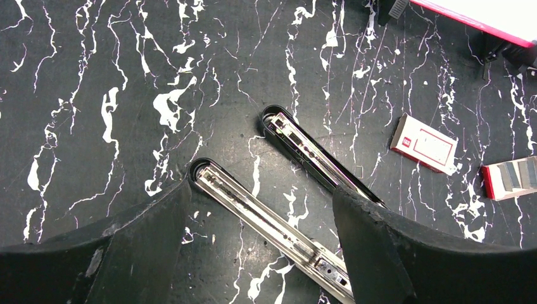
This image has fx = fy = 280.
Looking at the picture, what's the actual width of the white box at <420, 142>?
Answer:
0.040 meters.
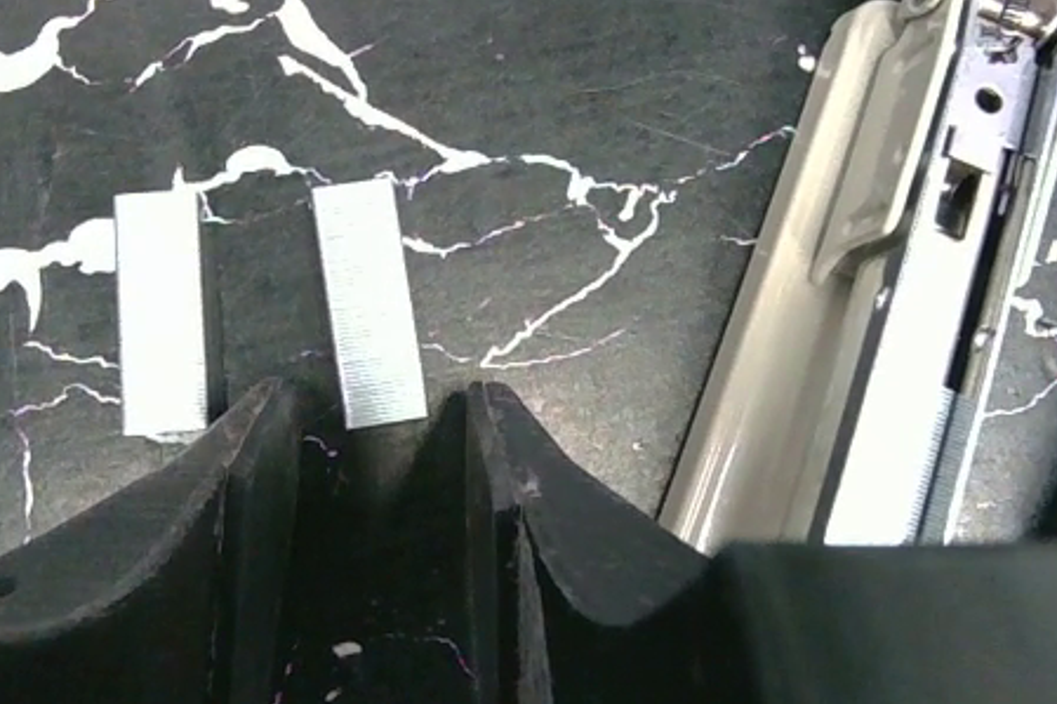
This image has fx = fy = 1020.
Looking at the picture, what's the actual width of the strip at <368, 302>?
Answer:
0.013 meters.
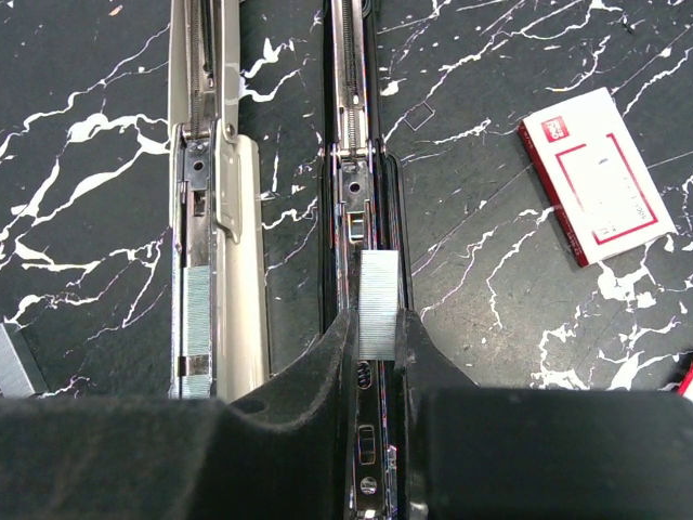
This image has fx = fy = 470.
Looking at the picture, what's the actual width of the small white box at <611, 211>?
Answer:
0.041 meters.
